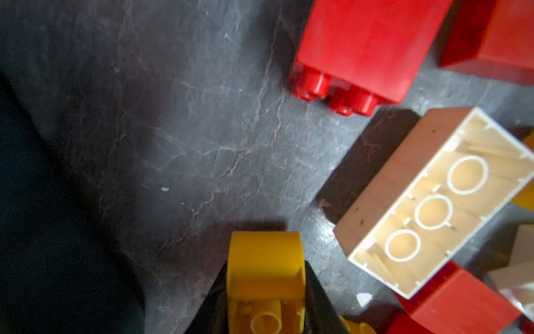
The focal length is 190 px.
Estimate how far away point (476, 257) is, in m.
0.10
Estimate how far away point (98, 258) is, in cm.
9.1
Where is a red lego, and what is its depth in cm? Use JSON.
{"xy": [366, 42], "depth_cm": 4.9}
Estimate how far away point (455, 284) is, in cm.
8.4
